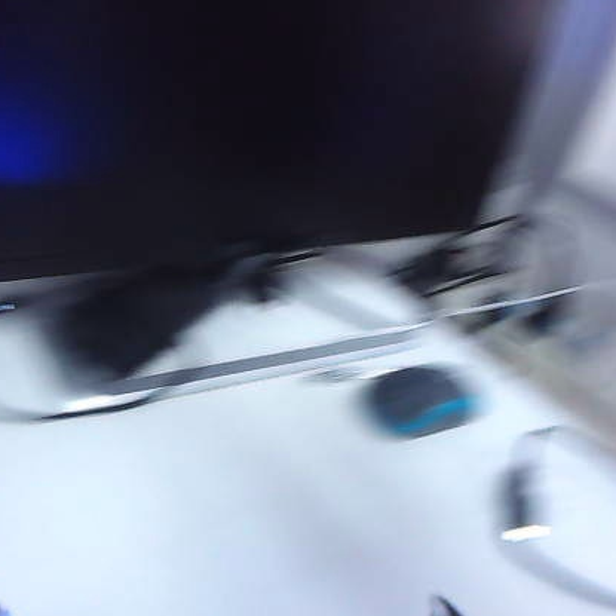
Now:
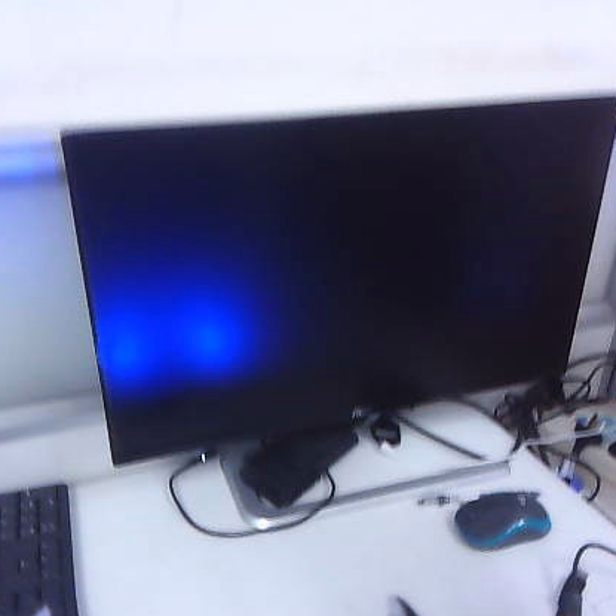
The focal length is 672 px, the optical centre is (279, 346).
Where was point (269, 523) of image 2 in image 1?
[97, 402]
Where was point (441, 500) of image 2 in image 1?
[336, 376]
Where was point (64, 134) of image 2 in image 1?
out of view
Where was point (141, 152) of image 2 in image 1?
out of view
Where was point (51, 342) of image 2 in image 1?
out of view
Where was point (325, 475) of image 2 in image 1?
[179, 340]
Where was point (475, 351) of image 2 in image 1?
[399, 172]
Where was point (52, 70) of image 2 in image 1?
out of view
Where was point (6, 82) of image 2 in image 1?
out of view
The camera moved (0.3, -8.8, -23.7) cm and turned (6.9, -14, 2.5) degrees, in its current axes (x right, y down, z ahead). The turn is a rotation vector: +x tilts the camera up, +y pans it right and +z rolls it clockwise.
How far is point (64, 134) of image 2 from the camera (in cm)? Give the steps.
Same point in image 1: out of view, so can't triangulate
Depth by eye ≈ 52.1 cm
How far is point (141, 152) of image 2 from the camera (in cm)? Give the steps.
Same point in image 1: out of view, so can't triangulate
Depth by eye ≈ 54.0 cm
